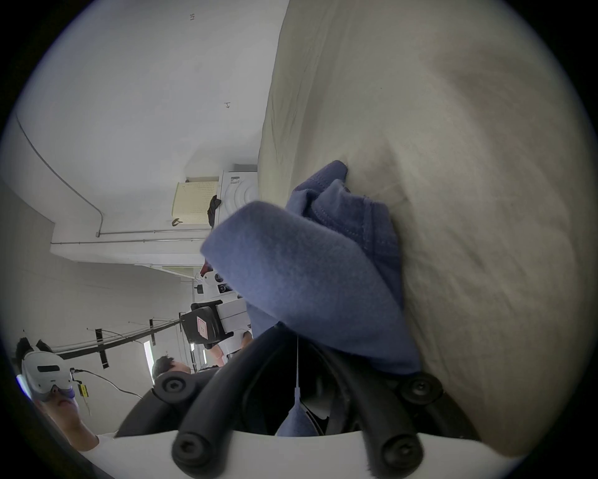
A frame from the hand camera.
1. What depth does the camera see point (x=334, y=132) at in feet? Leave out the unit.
0.3
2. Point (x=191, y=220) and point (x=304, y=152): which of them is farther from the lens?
point (x=191, y=220)
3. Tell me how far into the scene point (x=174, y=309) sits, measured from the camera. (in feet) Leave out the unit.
13.7
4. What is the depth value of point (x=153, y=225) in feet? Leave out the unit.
6.5
